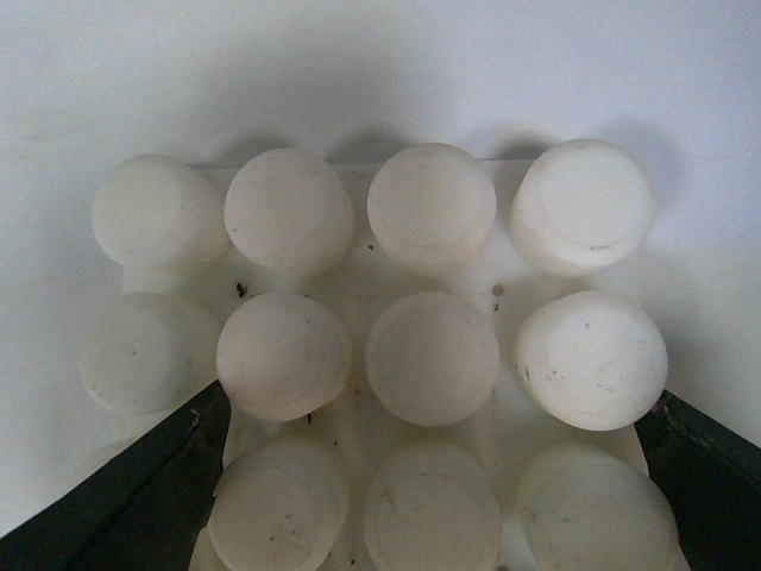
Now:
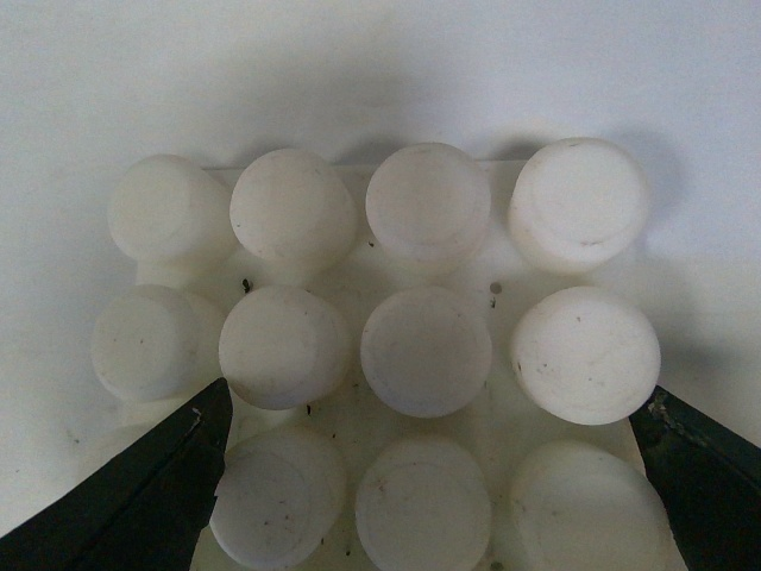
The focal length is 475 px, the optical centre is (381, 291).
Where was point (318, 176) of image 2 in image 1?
moved
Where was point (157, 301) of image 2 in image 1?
moved
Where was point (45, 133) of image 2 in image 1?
out of view
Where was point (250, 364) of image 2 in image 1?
moved
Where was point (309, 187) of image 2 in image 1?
moved
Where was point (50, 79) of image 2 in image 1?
out of view
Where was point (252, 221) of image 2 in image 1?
moved
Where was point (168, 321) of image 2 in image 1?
moved
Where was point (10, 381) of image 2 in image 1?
out of view
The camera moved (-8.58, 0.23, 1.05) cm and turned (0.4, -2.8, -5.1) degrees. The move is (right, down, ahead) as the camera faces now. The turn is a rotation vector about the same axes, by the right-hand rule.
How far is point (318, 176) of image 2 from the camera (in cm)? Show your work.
Same point in image 1: it moved, so can't triangulate
Depth ~ 9.8 cm
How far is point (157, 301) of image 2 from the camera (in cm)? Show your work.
Same point in image 1: it moved, so can't triangulate
Depth ~ 10.1 cm
